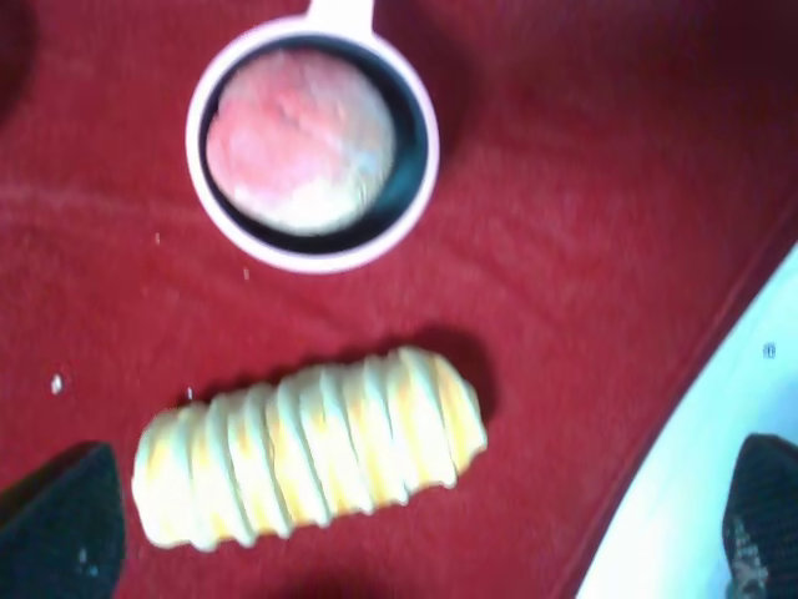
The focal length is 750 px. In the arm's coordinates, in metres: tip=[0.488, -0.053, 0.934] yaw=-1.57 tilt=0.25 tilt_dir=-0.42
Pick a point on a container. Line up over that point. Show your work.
Container: at (418, 187)
Where the gripper would land: (360, 290)
Offset right in the image ≈ 0.020 m
Offset up in the image ≈ 0.045 m
Image right, in the arm's axes = (cos(yaw), sin(yaw)) = (cos(-1.57), sin(-1.57)) = (0.001, -1.000)
Image up, in the arm's axes = (-sin(yaw), cos(yaw)) = (1.000, 0.001)
Move = offset right × image right + offset up × image up = 0.020 × (0.001, -1.000) + 0.045 × (1.000, 0.001) = (0.045, -0.020) m
Target = tip + move = (0.488, -0.053) + (0.045, -0.020) = (0.533, -0.073) m
Distance to move = √(0.045² + (-0.020)²) = 0.049 m
Lined up to begin with (within 0.02 m)? 0.049 ≥ 0.02, so no
